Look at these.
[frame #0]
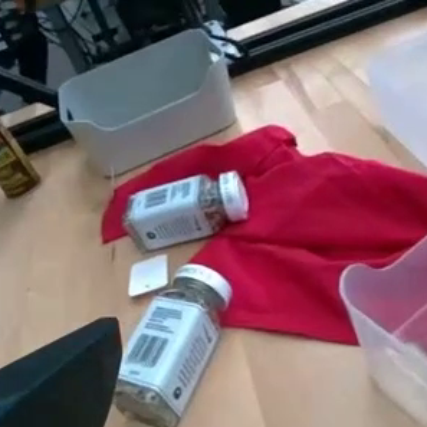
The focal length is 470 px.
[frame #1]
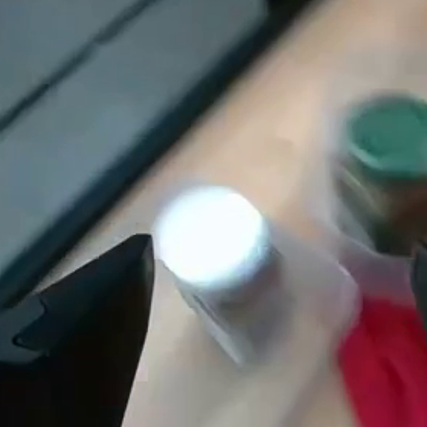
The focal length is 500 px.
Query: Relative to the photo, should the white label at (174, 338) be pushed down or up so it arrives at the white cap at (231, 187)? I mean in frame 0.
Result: up
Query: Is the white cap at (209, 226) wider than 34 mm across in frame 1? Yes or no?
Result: yes
